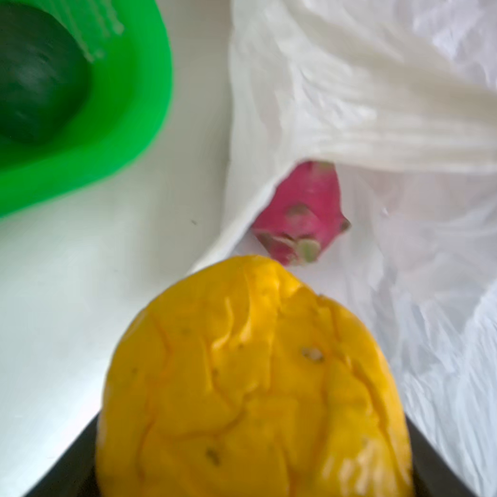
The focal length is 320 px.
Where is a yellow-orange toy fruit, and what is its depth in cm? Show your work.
Pixel: (254, 386)
Opposite edges: (106, 379), (392, 379)
Apparent size = 392 - 106 = 286 px
Actual size: about 5.9 cm
Depth = focal length * actual size / apparent size = 320 * 5.9 / 286 = 6.6 cm
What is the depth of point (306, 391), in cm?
6.0
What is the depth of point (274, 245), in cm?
26.9
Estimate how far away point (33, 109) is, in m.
0.163
